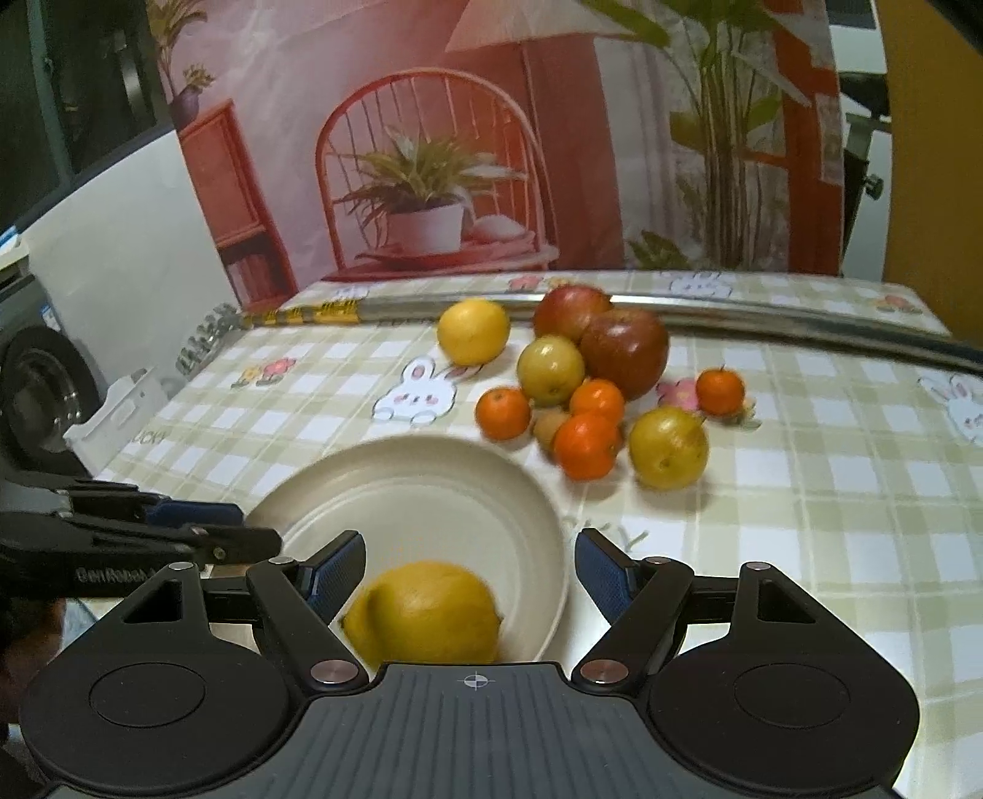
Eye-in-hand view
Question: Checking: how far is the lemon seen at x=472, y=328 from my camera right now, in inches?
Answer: 14 inches

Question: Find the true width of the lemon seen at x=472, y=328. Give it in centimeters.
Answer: 6 centimeters

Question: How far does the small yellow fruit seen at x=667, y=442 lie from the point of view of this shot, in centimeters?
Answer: 22 centimeters

